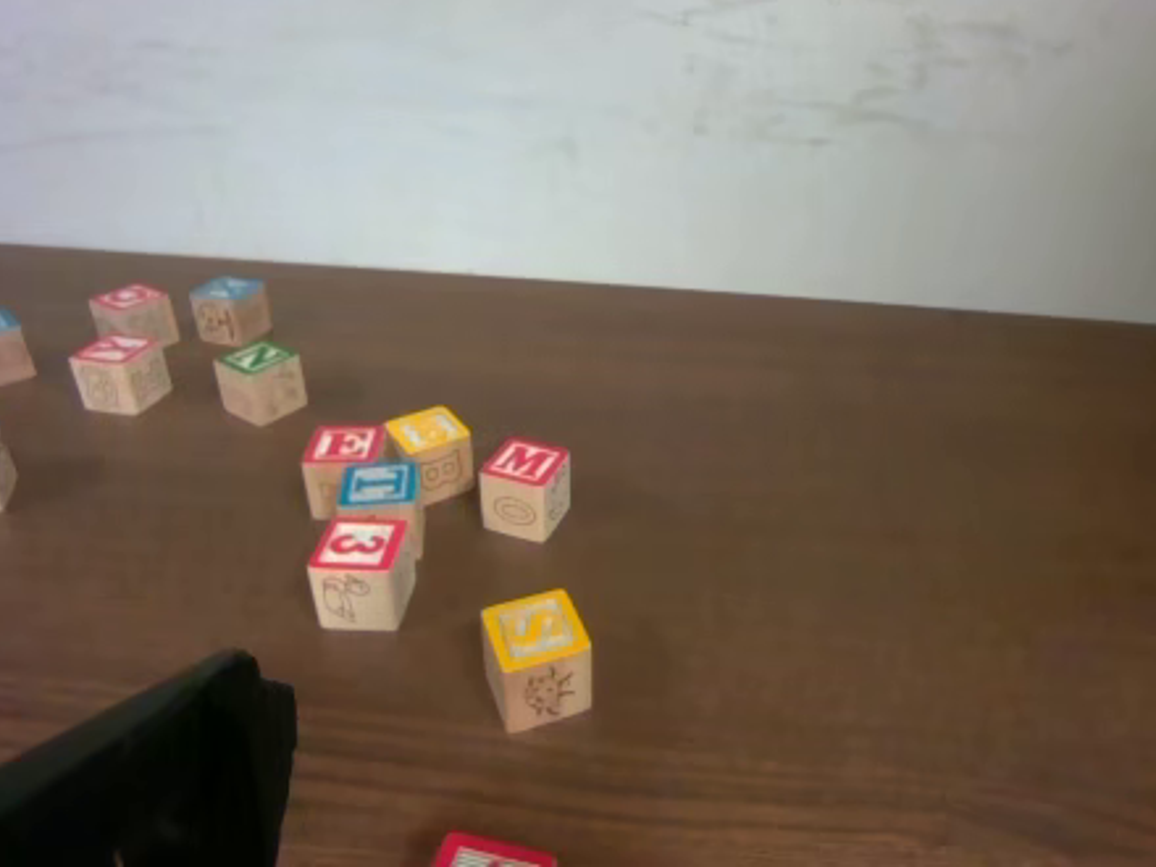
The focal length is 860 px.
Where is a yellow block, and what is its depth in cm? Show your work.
Position in the image: (532, 626)
Edges: (492, 642), (577, 617)
Apparent span = √((577 − 492)² + (642 − 617)²) = 89 px
Real span ≈ 3.0 cm
Depth = focal length × real span / apparent span = 860 × 3.0 / 89 = 29.0 cm
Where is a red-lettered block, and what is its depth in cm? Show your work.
Position in the image: (345, 445)
Edges: (307, 494), (365, 426)
Apparent span = √((365 − 307)² + (494 − 426)²) = 89 px
Real span ≈ 3.8 cm
Depth = focal length × real span / apparent span = 860 × 3.8 / 89 = 36.7 cm
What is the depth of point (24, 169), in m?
0.600
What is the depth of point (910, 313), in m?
0.621
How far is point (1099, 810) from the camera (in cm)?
27.8
